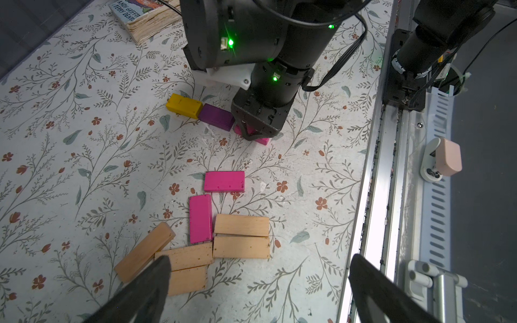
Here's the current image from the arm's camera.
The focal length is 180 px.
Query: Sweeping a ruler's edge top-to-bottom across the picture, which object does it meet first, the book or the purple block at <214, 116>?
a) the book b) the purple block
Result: a
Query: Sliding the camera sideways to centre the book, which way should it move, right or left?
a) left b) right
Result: a
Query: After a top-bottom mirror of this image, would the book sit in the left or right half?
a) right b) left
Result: b
